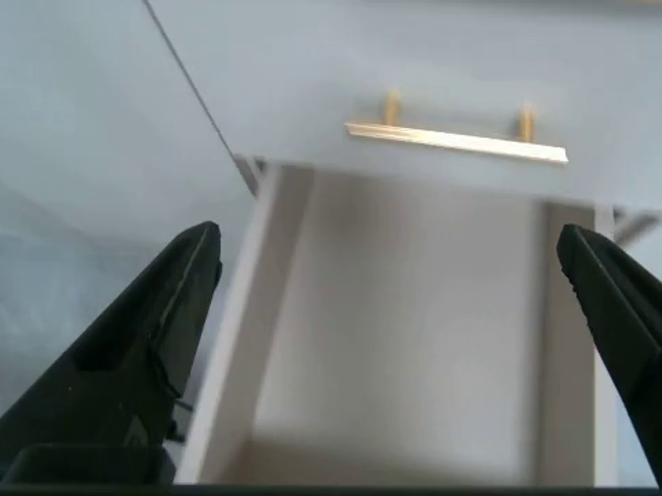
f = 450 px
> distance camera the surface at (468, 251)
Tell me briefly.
Depth: 20.7 inches.
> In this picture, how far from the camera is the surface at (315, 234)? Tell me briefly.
Estimated at 22.2 inches.
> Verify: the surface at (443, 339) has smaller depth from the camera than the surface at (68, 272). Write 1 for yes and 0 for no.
1
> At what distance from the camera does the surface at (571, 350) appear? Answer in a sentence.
Its depth is about 17.0 inches.
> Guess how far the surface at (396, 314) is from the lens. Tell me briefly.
Close to 20.5 inches.
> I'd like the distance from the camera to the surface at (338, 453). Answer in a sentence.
The surface at (338, 453) sits about 19.2 inches away.
